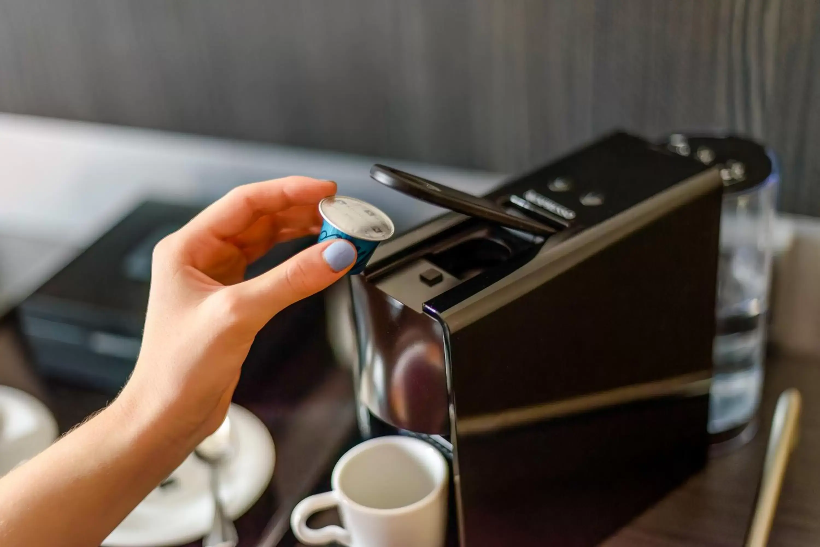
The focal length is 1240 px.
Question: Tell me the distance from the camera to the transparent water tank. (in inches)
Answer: 31

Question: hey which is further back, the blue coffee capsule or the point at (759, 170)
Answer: point at (759, 170)

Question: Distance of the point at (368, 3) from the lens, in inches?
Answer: 37

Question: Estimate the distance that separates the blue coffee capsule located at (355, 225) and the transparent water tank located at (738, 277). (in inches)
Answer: 12

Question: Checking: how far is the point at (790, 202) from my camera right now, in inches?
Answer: 34

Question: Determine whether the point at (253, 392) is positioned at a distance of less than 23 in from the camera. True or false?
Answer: False.

